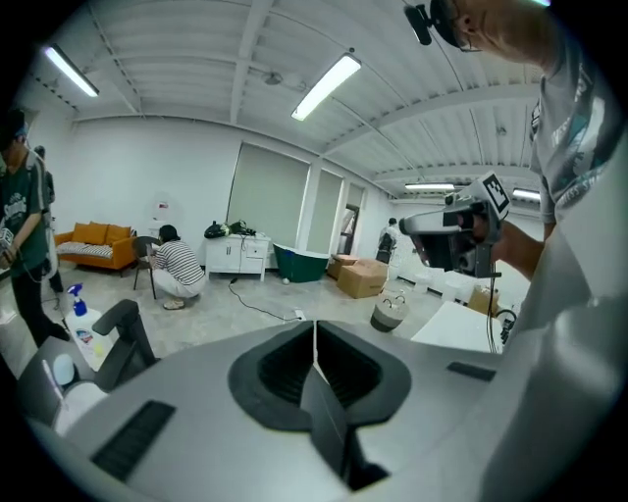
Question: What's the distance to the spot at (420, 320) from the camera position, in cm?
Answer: 205.2 cm

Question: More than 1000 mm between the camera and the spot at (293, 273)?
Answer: yes

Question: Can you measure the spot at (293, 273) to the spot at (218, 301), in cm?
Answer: 132.2 cm

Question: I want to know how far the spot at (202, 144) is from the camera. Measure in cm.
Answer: 188.3 cm

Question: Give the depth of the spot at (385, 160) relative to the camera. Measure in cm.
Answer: 279.8 cm

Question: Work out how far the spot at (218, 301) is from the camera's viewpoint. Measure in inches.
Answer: 63.7 in

